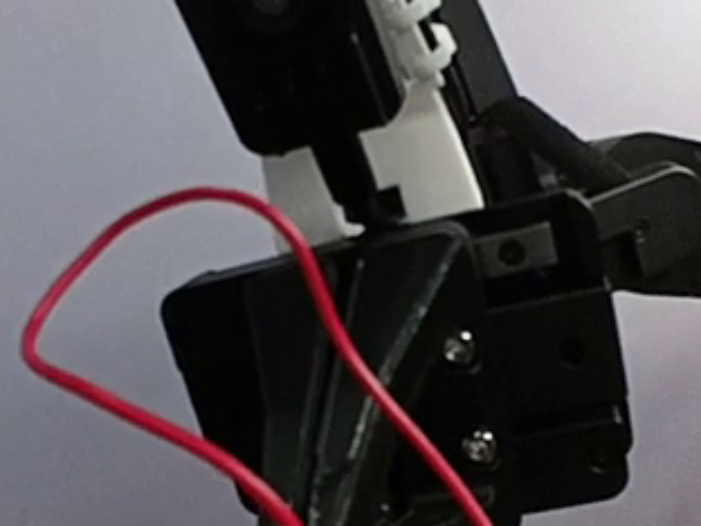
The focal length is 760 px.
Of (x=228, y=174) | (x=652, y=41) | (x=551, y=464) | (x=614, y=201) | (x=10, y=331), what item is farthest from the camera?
(x=10, y=331)

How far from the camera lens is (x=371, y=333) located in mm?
129

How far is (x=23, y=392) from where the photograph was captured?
2.252 ft

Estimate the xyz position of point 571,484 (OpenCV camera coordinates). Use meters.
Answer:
(0.049, 0.048, 0.157)

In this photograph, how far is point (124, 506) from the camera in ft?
2.190

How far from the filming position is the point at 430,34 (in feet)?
0.533

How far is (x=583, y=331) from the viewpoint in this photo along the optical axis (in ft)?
0.517

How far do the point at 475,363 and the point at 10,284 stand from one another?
649 millimetres

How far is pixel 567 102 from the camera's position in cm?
58.6

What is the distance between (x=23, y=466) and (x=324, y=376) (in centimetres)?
67.6

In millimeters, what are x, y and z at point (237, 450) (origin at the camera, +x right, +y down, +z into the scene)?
(-27, 45, 178)

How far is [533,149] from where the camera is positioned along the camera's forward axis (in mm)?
240

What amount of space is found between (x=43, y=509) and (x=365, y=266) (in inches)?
26.34

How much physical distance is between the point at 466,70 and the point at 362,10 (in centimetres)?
11.3

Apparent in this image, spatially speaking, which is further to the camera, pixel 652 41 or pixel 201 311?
pixel 652 41

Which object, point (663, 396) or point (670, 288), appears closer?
point (670, 288)

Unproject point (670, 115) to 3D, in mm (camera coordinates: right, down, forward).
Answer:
(259, -121, 570)

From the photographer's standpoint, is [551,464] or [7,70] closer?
[551,464]

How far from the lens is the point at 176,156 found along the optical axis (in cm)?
65.0

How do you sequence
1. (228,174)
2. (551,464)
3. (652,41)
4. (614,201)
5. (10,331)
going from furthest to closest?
(10,331) > (228,174) > (652,41) > (614,201) > (551,464)

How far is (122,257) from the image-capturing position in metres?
0.663

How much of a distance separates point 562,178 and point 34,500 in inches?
25.45

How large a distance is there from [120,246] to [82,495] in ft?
0.809
